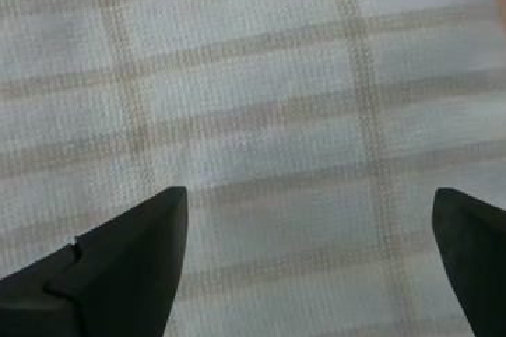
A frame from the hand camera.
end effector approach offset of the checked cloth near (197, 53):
2.3cm.
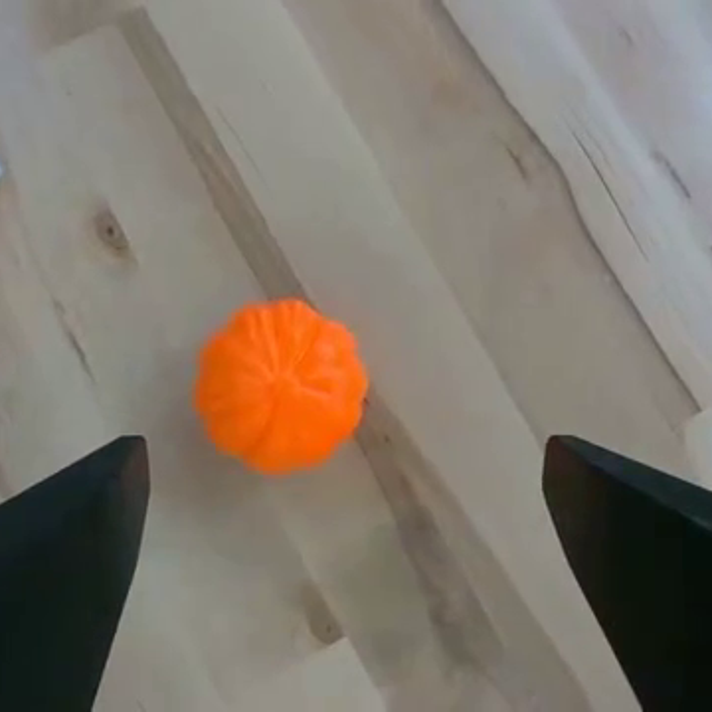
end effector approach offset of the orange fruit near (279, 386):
6.8cm.
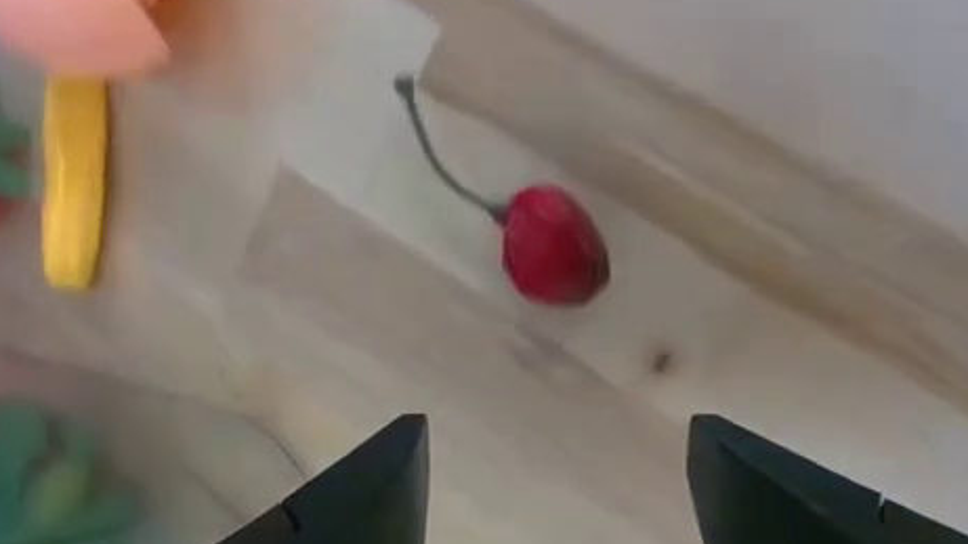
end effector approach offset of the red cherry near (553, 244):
2.8cm.
